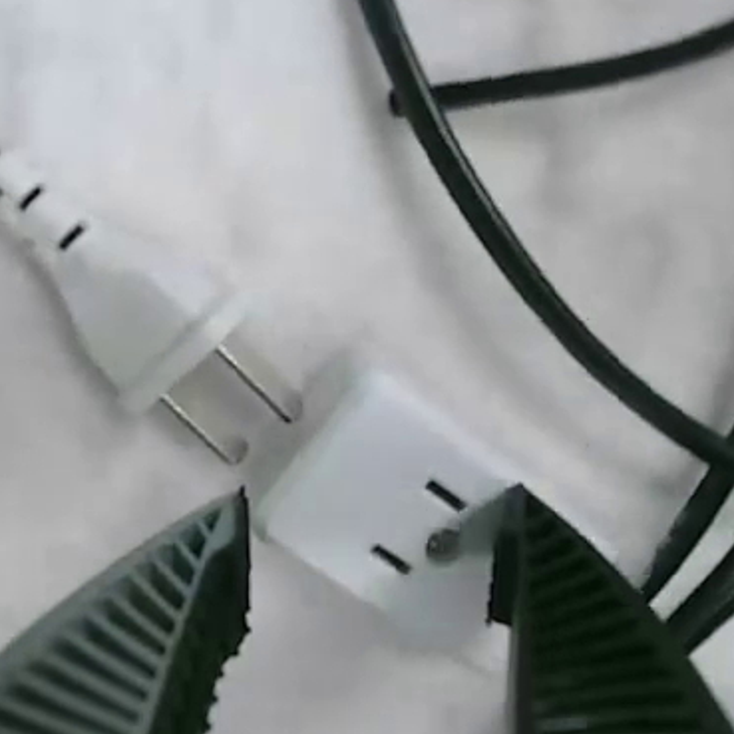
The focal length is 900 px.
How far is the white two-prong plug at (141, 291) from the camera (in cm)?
12.6
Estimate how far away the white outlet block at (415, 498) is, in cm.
13.1
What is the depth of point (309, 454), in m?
0.128
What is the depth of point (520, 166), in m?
0.124
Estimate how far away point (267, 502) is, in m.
0.131
